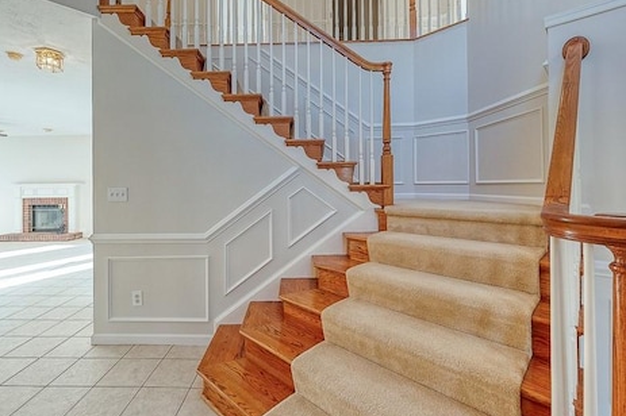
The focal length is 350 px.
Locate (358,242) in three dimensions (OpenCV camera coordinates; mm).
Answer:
(304, 229, 2498)

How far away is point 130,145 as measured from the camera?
2.54 meters

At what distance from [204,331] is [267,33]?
10.9 feet

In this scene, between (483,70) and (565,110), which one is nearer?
(565,110)

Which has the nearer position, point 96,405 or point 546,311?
point 546,311

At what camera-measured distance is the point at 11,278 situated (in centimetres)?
441

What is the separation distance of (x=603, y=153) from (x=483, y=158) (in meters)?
1.47

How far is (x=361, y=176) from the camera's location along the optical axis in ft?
9.35

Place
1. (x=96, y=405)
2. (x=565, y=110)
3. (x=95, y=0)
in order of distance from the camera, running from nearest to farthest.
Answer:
(x=565, y=110), (x=96, y=405), (x=95, y=0)

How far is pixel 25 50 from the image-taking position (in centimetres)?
289

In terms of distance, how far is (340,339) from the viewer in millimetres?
1884

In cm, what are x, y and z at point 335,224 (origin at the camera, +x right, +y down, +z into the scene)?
(16, 12, 273)

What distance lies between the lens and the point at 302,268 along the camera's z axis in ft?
8.97

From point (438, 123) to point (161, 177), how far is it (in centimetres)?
286

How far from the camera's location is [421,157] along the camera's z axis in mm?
3955

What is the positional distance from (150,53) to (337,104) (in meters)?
1.83

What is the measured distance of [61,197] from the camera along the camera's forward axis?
768 centimetres

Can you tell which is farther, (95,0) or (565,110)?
(95,0)

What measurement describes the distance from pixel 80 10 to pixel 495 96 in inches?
136

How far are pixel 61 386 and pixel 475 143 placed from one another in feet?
12.5

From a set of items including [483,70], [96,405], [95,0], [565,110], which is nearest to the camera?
[565,110]

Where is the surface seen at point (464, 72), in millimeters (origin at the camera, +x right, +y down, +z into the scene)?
(1518, -1400, 3604)

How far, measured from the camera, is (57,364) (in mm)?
2348
